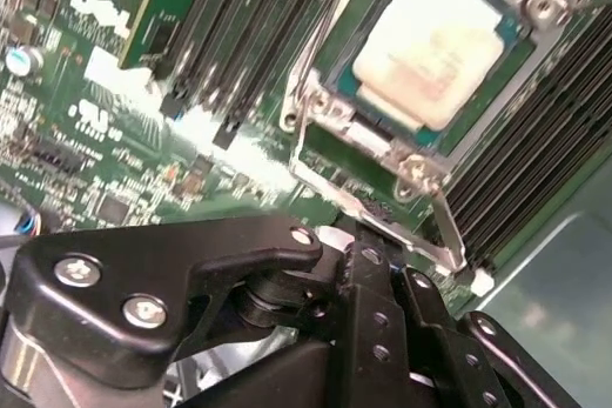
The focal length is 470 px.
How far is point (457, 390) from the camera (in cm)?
8.5
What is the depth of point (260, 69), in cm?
16.9
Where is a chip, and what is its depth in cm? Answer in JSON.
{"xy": [113, 212], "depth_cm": 19.8}
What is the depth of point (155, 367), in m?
0.07
